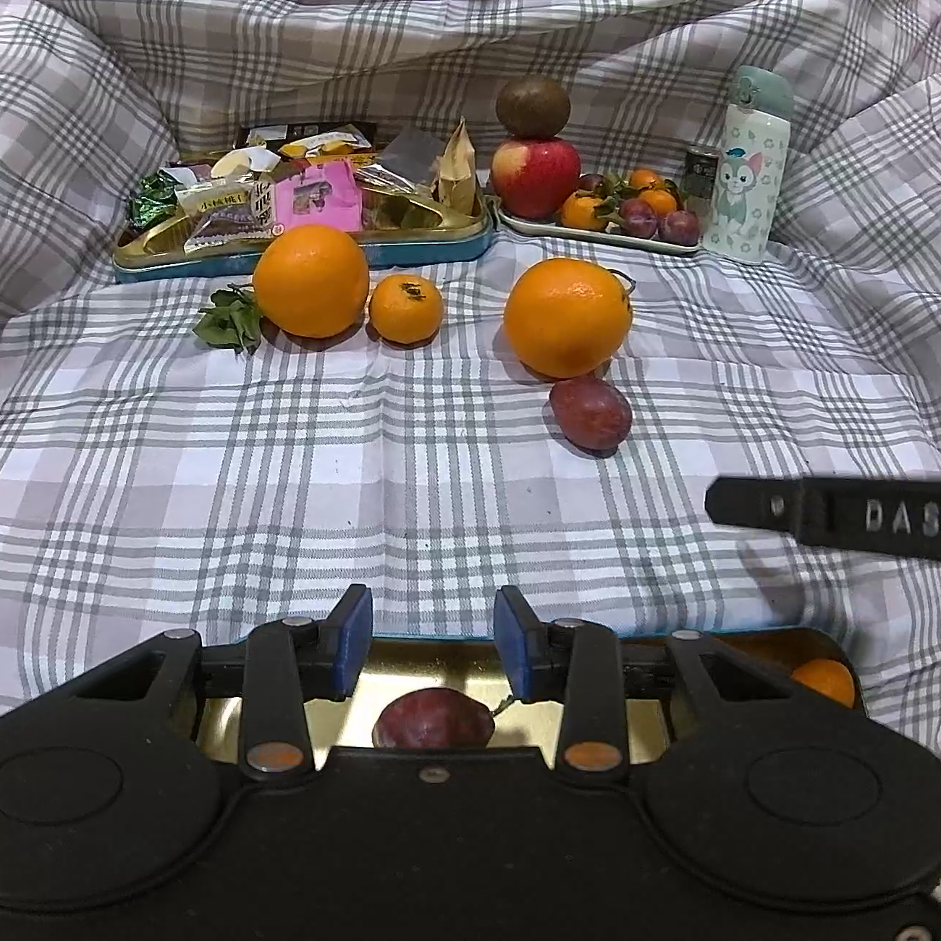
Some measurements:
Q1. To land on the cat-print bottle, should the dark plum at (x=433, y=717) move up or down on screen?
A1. up

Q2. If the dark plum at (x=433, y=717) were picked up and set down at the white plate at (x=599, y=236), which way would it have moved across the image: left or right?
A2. right

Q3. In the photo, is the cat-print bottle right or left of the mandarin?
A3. right

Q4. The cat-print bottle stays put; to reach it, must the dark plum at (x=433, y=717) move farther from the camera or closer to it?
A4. farther

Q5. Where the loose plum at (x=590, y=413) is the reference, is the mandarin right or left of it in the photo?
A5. left

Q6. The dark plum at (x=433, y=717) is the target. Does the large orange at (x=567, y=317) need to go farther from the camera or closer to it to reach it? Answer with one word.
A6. closer

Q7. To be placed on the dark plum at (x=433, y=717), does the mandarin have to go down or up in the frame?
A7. down

